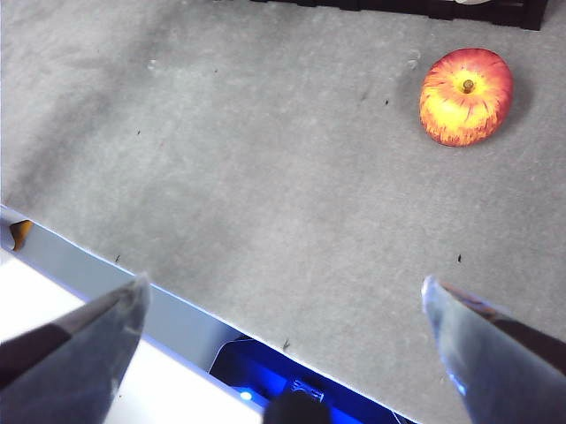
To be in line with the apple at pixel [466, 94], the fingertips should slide 13.3 cm right.
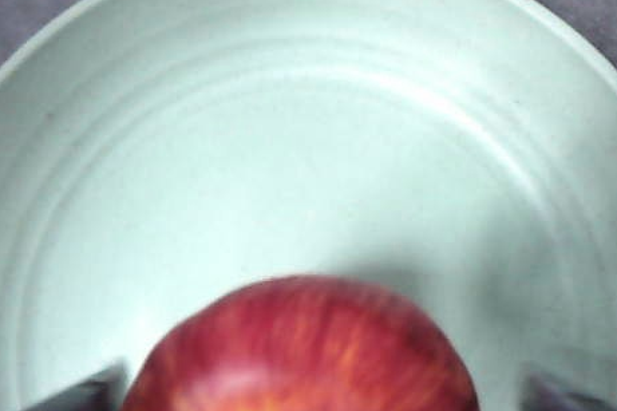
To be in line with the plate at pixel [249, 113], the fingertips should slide 2.1 cm left.
